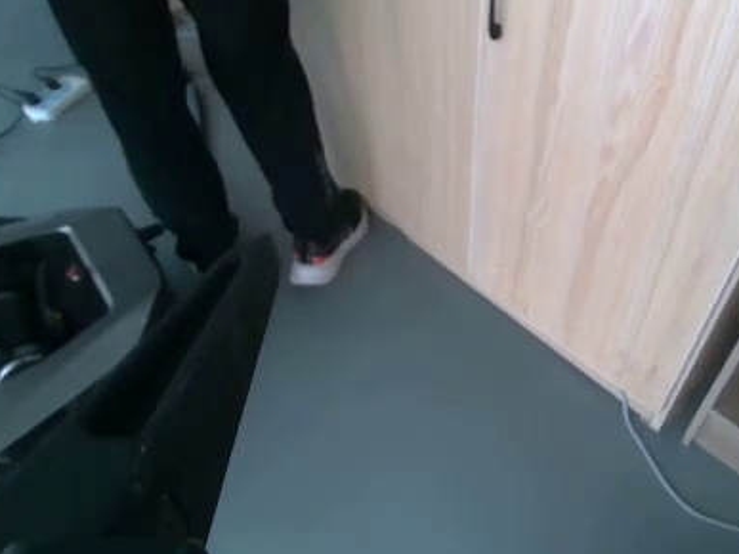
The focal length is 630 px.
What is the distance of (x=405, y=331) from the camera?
1182mm

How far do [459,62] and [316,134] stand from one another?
322 mm

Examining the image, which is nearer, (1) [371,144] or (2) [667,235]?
(2) [667,235]

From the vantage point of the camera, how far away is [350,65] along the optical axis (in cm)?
106.2

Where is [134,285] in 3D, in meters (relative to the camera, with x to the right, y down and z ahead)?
(-0.364, 0.014, 1.045)

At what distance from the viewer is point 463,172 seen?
0.983 metres

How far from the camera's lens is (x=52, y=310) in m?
1.021

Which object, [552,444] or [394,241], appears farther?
[394,241]

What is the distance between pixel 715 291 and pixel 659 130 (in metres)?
0.222

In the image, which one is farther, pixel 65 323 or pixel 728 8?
pixel 65 323

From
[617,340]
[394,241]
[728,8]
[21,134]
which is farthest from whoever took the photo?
[21,134]

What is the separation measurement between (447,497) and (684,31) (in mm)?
740

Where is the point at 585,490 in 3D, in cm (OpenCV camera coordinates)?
(34.6, 34.3, 96.0)

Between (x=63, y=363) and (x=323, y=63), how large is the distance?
0.634 meters

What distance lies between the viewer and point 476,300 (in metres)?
1.210

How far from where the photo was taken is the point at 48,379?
3.122 ft

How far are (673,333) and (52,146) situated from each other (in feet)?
4.509

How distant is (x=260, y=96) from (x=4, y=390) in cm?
55.4

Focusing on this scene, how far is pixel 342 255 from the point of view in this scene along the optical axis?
4.154ft

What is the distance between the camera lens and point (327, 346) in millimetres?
1180

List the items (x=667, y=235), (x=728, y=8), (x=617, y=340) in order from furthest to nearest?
(x=617, y=340) > (x=667, y=235) > (x=728, y=8)

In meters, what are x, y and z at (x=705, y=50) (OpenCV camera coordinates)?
(0.339, -0.229, 0.586)

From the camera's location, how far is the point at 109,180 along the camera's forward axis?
1.426m
